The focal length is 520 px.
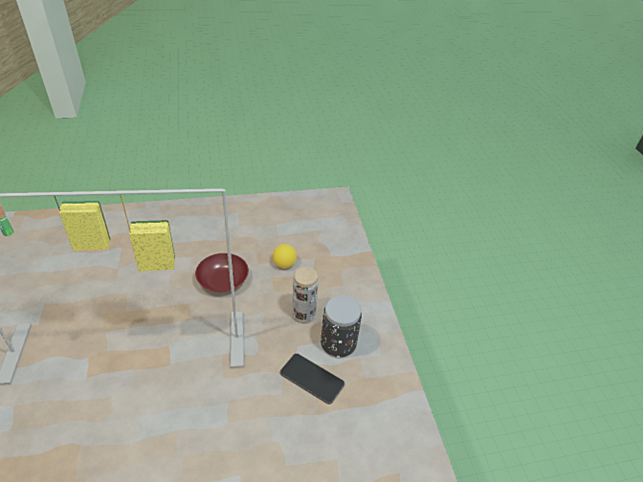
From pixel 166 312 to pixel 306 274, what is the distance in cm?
38.0

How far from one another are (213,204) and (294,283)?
525 millimetres

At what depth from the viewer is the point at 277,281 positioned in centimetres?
142.5

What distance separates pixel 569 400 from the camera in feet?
6.53

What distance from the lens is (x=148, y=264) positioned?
1.07 metres

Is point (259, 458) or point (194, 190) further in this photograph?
point (259, 458)

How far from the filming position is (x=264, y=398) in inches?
46.16

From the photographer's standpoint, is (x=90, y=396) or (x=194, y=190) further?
(x=90, y=396)

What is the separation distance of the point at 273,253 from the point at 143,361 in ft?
1.41

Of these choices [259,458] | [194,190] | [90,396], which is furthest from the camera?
[90,396]

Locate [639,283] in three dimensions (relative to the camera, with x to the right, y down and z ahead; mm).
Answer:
(1528, 205, 2468)

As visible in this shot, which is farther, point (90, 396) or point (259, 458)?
point (90, 396)

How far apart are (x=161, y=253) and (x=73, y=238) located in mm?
160

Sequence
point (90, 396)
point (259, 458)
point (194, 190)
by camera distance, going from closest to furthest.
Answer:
point (194, 190)
point (259, 458)
point (90, 396)

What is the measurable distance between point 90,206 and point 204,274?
48.2 centimetres

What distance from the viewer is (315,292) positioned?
1260 millimetres

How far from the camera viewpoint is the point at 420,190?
2.89m

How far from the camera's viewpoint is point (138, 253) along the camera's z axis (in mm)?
1045

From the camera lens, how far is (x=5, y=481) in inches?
40.13

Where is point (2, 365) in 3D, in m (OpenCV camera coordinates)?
(-0.710, 0.278, 1.185)

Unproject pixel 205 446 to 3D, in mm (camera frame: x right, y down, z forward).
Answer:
(-240, 424, 1088)

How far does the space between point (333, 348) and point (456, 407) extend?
934mm

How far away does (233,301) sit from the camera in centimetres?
117.6
